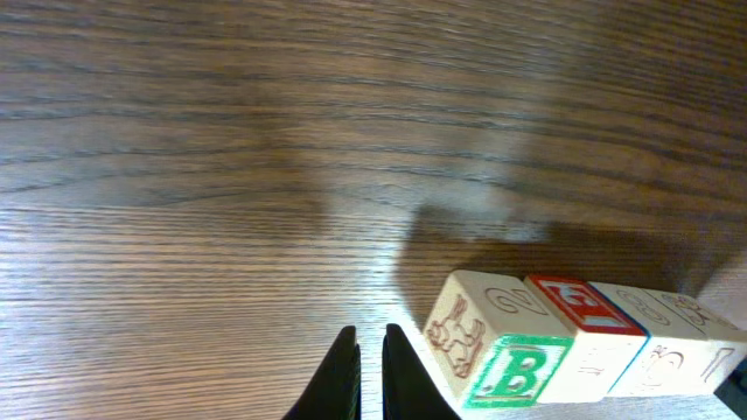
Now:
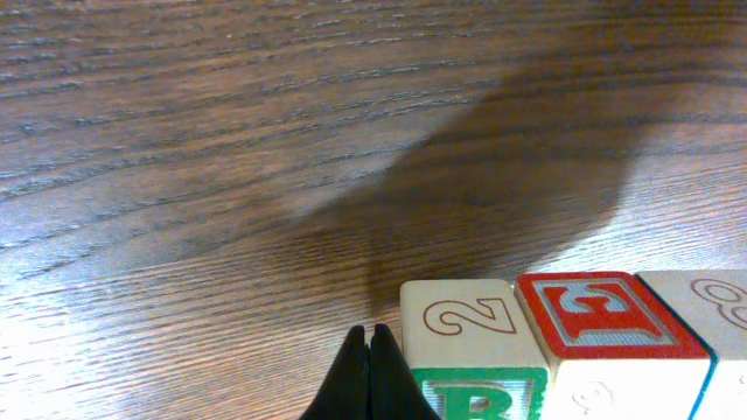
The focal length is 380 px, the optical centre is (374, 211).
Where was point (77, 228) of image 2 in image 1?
[55, 158]
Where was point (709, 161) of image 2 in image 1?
[642, 221]
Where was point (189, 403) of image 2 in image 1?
[125, 339]
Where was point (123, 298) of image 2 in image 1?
[83, 229]
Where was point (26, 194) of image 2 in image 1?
[19, 119]
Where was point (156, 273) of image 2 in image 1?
[118, 213]
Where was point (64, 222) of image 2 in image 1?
[45, 150]
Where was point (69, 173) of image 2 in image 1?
[61, 109]
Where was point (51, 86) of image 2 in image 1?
[59, 33]
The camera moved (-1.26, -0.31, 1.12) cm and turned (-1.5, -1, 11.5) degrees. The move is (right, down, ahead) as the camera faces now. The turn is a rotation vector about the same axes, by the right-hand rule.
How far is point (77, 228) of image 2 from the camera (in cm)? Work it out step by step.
In image 1: (55, 158)
Lens distortion: small
Without the rotation = (55, 158) rotated by (1.5, 1, -11.5) degrees = (61, 212)
Parallax in x = 61 - 77 = -16 px
Pixels from centre = 61 - 374 = -313 px
Depth = (focal length * move right - pixels from centre * move ahead) / parallax = (380 * (-1.26) - (-313) * 1.12) / (-16) = (-478.8 - (-350.56)) / (-16) = -128.24 / (-16) = 8.0 cm
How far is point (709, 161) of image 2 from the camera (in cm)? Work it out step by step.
In image 1: (642, 221)
Lens distortion: small
Without the rotation = (642, 221) rotated by (1.5, 1, -11.5) degrees = (648, 156)
Parallax in x = 648 - 709 = -61 px
Pixels from centre = 648 - 374 = 274 px
Depth = (focal length * move right - pixels from centre * move ahead) / parallax = (380 * (-1.26) - 274 * 1.12) / (-61) = (-478.8 - 306.88) / (-61) = -785.68 / (-61) = 12.9 cm
